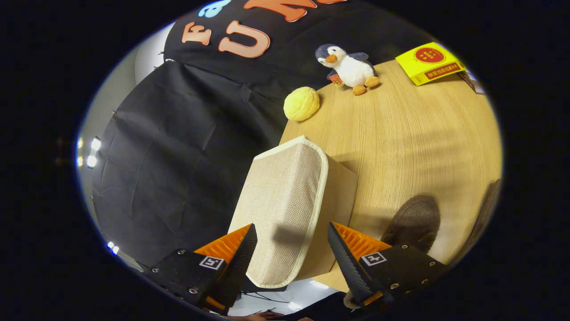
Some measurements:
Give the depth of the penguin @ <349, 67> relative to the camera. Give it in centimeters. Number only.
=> 31
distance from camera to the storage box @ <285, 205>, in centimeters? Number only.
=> 16
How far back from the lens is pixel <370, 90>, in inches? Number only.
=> 14
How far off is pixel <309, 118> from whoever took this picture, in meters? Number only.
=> 0.56
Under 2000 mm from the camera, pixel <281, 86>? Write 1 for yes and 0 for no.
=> 1
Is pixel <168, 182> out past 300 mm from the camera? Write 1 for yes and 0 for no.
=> 1
